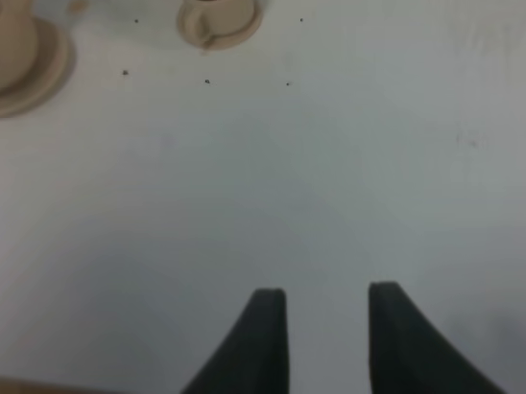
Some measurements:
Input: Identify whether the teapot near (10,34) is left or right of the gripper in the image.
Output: left
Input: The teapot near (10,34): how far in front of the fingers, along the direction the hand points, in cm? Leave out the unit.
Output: 36.3
